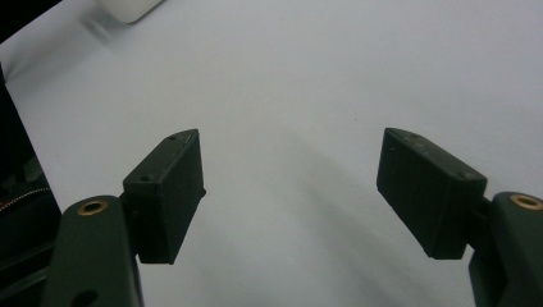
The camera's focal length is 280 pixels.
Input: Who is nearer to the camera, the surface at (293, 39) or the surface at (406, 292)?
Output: The surface at (406, 292), by the look of it.
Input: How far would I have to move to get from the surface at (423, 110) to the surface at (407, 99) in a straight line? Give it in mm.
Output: About 12mm.
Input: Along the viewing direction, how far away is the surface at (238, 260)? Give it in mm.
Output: It's 153mm away.
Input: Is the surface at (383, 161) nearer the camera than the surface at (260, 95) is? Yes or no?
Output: yes
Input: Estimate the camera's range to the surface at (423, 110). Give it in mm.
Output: About 166mm from the camera.
